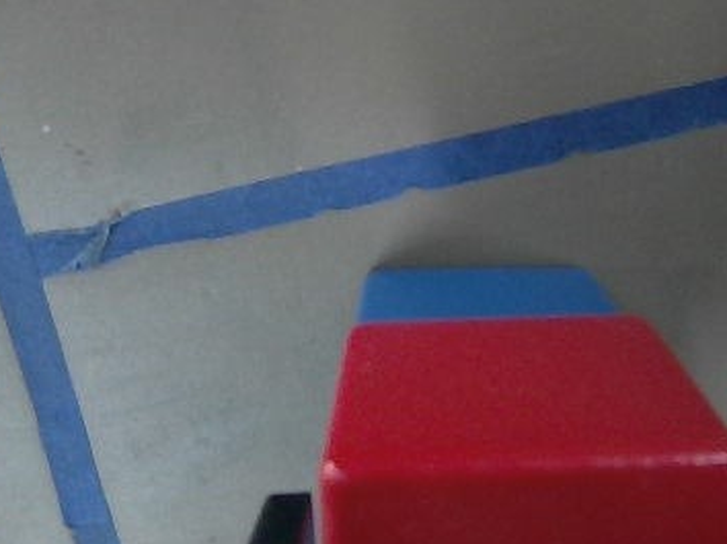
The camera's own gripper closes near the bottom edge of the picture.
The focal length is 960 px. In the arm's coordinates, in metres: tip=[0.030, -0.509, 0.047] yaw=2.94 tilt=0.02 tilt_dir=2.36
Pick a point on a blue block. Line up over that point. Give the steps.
Blue block: at (485, 292)
Where the gripper would land: (487, 424)
Error right in the image ≈ -0.001 m
Error up in the image ≈ 0.034 m
Image right, in the arm's axes = (cos(yaw), sin(yaw)) = (cos(2.94), sin(2.94)) = (-0.980, 0.200)
Image up, in the arm's axes = (-sin(yaw), cos(yaw)) = (-0.200, -0.980)
Move = error right · image right + error up · image up = -0.001 · (-0.980, 0.200) + 0.034 · (-0.200, -0.980) = (-0.006, -0.034) m
Goal = tip + move = (0.030, -0.509) + (-0.006, -0.034) = (0.024, -0.543) m
Length of the move = √((-0.006)² + (-0.034)²) = 0.035 m
Lined up to begin with (within 0.02 m)? 0.035 ≥ 0.02, so no
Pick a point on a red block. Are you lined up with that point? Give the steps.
Red block: at (530, 522)
Where the gripper would land: (487, 424)
Error right in the image ≈ -0.001 m
Error up in the image ≈ 0.025 m (measured parallel to the ground, though from here the point appears below the landing spot)
Image right, in the arm's axes = (cos(yaw), sin(yaw)) = (cos(2.94), sin(2.94)) = (-0.980, 0.200)
Image up, in the arm's axes = (-sin(yaw), cos(yaw)) = (-0.200, -0.980)
Move = error right · image right + error up · image up = -0.001 · (-0.980, 0.200) + 0.025 · (-0.200, -0.980) = (-0.004, -0.025) m
Goal = tip + move = (0.030, -0.509) + (-0.004, -0.025) = (0.026, -0.534) m
Length of the move = √((-0.004)² + (-0.025)²) = 0.025 m
Lined up (within 0.02 m)? 0.025 ≥ 0.02, so no
